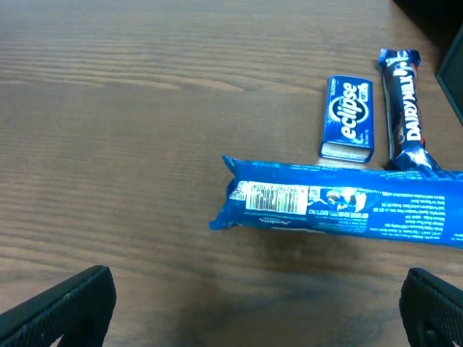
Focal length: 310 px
### In order to align with the long blue biscuit bar near <419, 206>, should the arm translate left or right?
Right.

### Is the small blue mint box near <347, 139> leftward or rightward of the gripper?
Right.

### Tell me the along-axis distance from the gripper's tips to the long blue biscuit bar near <419, 206>. In m, please.
0.086 meters.

### how far ahead of the gripper tips is the small blue mint box near <347, 139> along its axis
In m, please.
0.151 meters.

